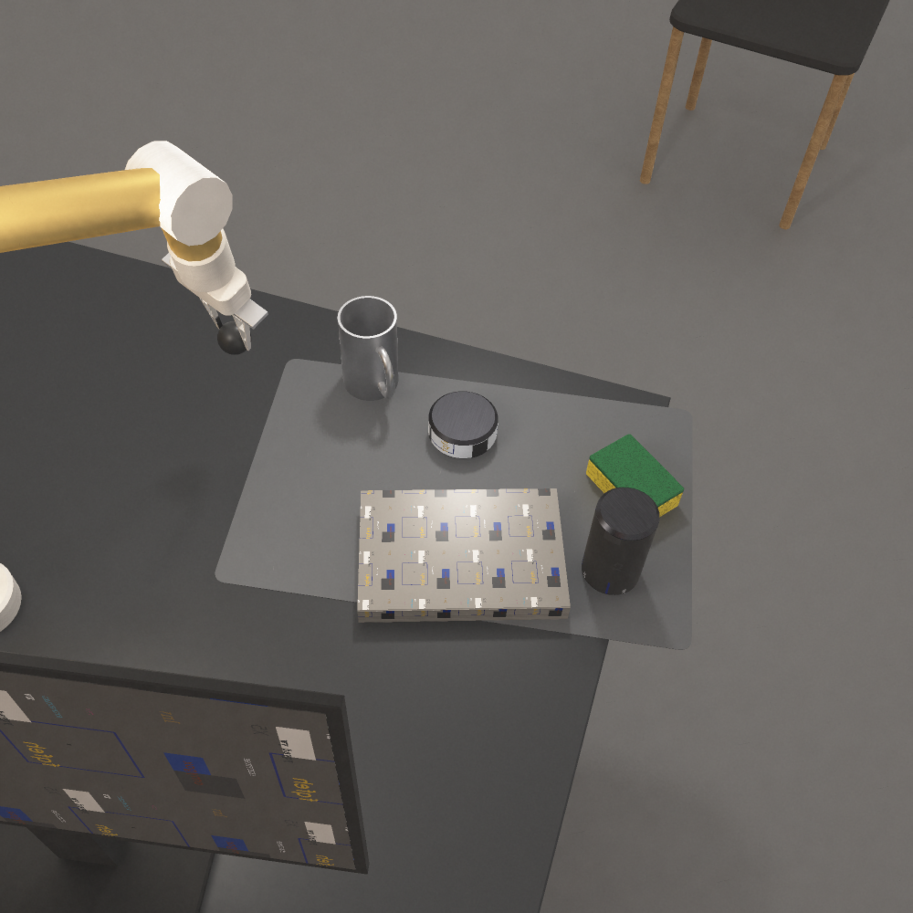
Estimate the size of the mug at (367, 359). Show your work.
Physical size ≈ 13.1 cm
Edges: (366, 296), (369, 400)
Size in pixels = √((369 − 366)² + (400 − 296)²) = 104 px
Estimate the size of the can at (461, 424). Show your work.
Physical size ≈ 8.3 cm
Edges: (428, 424), (497, 424)
Size in pixels = 497 − 428 = 69 px
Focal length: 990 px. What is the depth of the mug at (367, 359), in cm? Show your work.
Distance = focal length × physical size ÷ size in pixels = 990 × 13.1 ÷ 104 = 124.7 cm
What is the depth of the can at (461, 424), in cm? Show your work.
Distance = focal length × physical size ÷ size in pixels = 990 × 8.3 ÷ 69 = 119.1 cm
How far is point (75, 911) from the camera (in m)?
0.875
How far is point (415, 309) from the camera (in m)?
2.305
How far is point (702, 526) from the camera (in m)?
1.963
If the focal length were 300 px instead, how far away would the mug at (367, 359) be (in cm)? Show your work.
Distance = focal length × physical size ÷ size in pixels = 300 × 13.1 ÷ 104 = 37.8 cm
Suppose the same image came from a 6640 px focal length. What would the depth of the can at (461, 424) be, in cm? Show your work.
Distance = focal length × physical size ÷ size in pixels = 6640 × 8.3 ÷ 69 = 798.7 cm
